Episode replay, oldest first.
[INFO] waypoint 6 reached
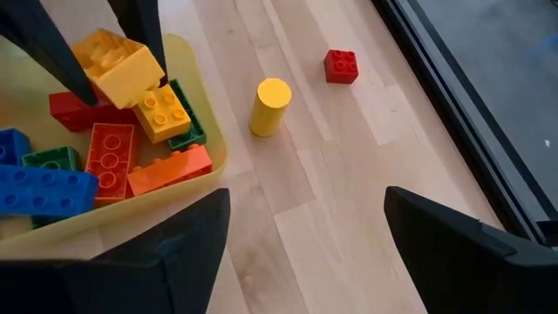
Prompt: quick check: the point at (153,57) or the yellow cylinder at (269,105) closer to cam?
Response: point at (153,57)

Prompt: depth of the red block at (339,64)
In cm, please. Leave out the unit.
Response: 31.6

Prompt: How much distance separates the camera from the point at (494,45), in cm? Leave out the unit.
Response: 180.2

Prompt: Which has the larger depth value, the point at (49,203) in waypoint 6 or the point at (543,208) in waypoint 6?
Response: point at (543,208) in waypoint 6

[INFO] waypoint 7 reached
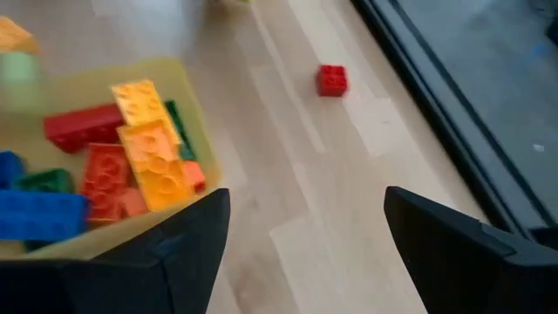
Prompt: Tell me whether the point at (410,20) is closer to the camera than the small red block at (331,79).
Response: no

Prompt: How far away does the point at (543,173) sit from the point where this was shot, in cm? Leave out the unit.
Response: 154.8

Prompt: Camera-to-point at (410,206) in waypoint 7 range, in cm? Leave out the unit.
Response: 8.8

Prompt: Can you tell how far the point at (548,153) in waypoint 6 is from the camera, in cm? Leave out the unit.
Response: 156.7

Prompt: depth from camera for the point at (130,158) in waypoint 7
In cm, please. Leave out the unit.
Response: 19.7

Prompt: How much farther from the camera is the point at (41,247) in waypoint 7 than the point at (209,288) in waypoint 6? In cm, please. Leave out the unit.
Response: 11.3

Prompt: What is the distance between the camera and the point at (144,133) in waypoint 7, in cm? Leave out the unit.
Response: 20.3

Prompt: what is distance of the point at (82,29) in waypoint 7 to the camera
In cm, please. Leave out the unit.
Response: 30.4

